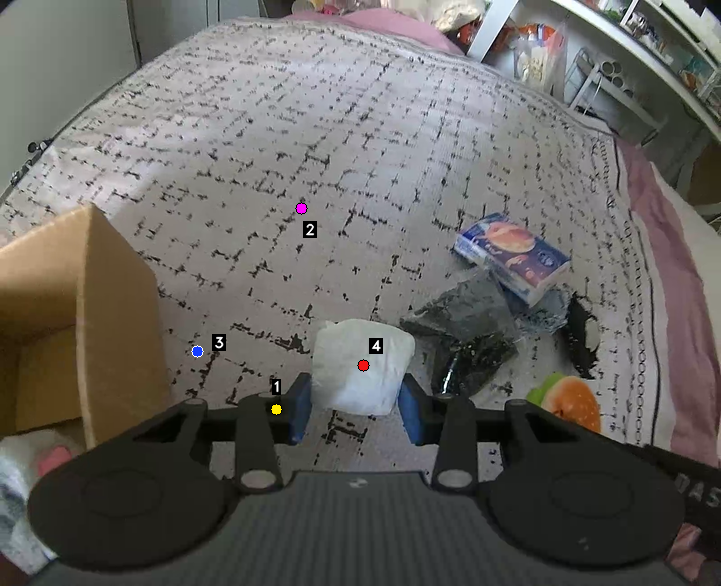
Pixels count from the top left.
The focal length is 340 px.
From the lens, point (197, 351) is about 18.9cm away.
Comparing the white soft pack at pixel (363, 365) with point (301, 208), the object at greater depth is point (301, 208).
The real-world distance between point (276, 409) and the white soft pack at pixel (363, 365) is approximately 4.9cm.
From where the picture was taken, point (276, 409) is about 9.7cm away.
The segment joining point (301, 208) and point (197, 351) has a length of 12.6cm.
